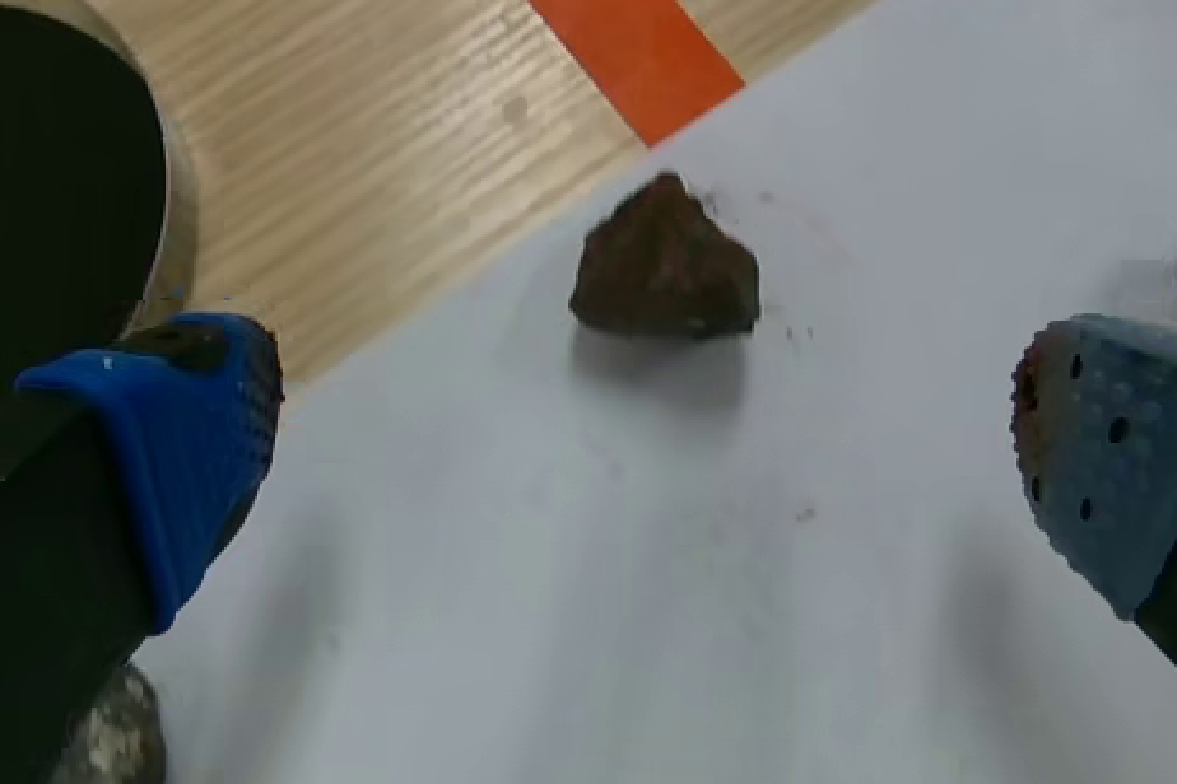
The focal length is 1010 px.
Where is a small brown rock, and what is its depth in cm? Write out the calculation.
Position in the image: (661, 271)
Opposite edges: (605, 224), (715, 338)
Span in the image = sqrt((715 - 605)^2 + (338 - 224)^2) = 158 px
Real span: about 2.2 cm
Distance from the camera = focal length * real span / span in the image = 1010 * 2.2 / 158 = 14.1 cm
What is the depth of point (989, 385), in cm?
14.8
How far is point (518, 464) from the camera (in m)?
0.145
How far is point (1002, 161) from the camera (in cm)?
15.8
